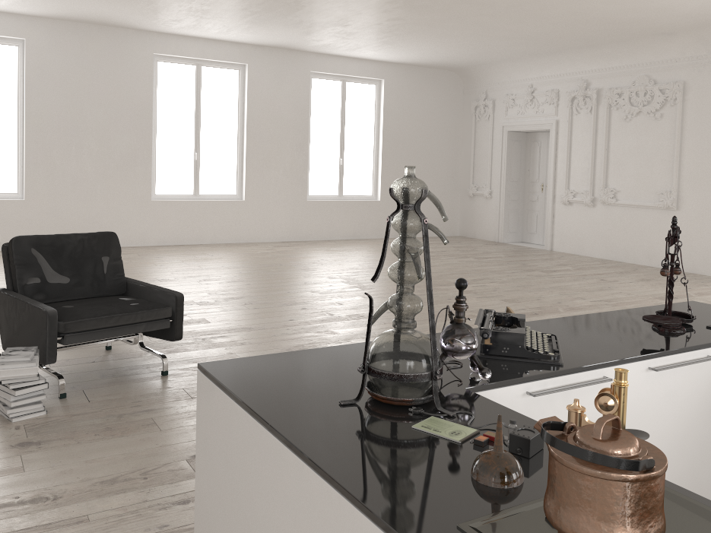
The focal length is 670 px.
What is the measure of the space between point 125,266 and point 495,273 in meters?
5.45

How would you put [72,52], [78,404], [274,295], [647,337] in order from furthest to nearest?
[72,52]
[274,295]
[78,404]
[647,337]

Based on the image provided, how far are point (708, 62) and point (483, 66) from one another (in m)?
4.93

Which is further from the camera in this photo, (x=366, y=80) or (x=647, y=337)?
(x=366, y=80)

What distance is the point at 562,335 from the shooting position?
2714mm

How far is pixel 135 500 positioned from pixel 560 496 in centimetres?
259

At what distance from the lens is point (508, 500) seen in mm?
1368

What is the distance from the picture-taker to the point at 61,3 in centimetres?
967

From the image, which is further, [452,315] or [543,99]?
[543,99]

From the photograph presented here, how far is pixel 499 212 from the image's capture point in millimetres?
14560

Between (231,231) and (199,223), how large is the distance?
65 centimetres

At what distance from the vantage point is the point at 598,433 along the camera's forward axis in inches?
40.1

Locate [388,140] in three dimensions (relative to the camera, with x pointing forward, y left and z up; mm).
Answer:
(14473, -729, 2751)

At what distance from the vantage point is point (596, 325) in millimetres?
2920

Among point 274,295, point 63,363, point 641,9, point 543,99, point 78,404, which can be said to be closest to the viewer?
point 78,404

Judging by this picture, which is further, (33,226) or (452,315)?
(33,226)

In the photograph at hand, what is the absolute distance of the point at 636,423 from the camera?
249 centimetres

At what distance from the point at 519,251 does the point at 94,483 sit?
10.9m

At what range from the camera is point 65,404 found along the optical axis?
14.1ft

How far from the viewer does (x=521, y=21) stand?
9870mm

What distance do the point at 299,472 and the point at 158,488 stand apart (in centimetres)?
195

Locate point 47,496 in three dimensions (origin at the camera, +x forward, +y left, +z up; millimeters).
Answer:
(3158, 1391, -1034)

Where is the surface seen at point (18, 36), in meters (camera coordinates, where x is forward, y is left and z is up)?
(10.59, 5.44, 3.70)
